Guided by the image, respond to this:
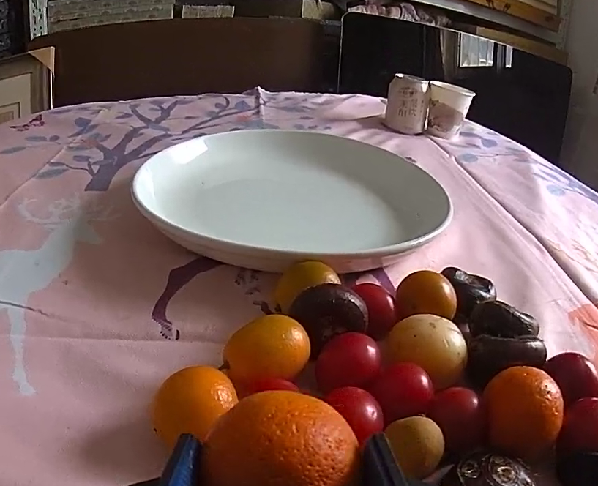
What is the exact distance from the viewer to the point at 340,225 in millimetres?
363

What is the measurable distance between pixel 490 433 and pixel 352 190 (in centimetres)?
28.9

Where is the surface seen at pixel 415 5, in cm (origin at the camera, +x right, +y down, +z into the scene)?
(42.7, -90.3, 147.5)

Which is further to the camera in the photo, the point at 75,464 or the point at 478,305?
the point at 478,305

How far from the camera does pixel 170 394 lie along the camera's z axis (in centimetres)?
16.5

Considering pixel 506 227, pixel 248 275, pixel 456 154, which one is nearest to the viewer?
pixel 248 275

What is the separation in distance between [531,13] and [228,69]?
3.860ft

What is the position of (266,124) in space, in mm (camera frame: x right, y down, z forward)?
(-46, -173, 638)

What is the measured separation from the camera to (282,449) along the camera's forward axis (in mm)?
97

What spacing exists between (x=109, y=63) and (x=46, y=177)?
964mm

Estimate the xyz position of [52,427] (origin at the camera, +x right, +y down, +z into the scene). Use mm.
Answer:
(-113, 79, 170)

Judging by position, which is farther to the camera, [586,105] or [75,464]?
[586,105]

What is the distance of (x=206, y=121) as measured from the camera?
64.1 cm

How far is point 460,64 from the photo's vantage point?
1.40 meters

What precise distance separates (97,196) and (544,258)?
414 millimetres

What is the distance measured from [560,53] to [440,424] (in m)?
1.92

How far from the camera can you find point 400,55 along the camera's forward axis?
134.6cm

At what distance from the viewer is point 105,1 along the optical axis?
1.16 metres

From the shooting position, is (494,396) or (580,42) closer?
(494,396)

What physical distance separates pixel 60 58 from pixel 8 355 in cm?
127.2

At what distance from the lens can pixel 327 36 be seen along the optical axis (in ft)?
4.40

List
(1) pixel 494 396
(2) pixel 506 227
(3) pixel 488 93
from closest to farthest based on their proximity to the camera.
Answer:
1. (1) pixel 494 396
2. (2) pixel 506 227
3. (3) pixel 488 93

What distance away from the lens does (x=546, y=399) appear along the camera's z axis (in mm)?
166
